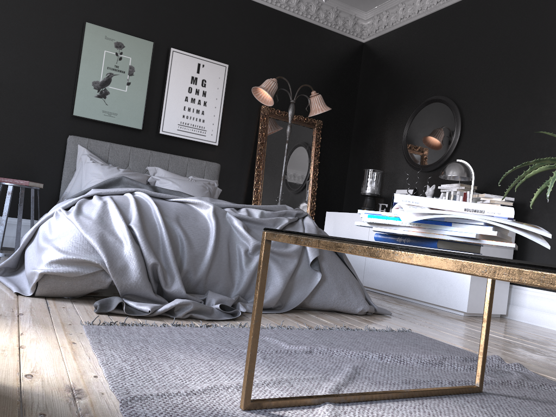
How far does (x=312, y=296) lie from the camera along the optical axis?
3.51m

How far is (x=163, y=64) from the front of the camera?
584 cm

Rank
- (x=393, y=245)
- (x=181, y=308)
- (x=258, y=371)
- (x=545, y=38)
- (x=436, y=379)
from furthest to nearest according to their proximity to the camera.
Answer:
(x=545, y=38), (x=181, y=308), (x=436, y=379), (x=258, y=371), (x=393, y=245)

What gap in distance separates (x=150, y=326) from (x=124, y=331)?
0.18m

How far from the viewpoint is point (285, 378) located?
1.81m

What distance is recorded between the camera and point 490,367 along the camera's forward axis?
2446 mm

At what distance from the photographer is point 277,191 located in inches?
257

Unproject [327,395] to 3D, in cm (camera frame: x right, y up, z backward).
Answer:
(17, -60, -162)

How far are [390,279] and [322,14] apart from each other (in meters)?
3.95

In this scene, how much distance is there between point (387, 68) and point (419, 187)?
189cm

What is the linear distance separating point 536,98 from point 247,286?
3.47 meters

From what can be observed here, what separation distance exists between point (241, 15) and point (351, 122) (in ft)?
7.18

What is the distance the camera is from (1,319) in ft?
7.17

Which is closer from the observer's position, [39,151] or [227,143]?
[39,151]

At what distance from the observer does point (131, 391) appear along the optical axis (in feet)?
4.93

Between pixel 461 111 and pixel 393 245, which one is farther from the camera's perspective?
pixel 461 111

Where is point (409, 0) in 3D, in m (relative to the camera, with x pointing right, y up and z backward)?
(1.75, 2.89, -6.40)

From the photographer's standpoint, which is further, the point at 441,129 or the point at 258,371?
the point at 441,129

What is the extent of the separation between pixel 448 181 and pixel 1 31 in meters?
5.09

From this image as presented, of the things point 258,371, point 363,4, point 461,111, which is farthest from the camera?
point 363,4

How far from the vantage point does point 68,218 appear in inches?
116

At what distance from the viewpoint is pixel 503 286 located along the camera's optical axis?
14.9 ft

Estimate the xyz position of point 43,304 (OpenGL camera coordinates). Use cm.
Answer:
(-126, -47, -259)
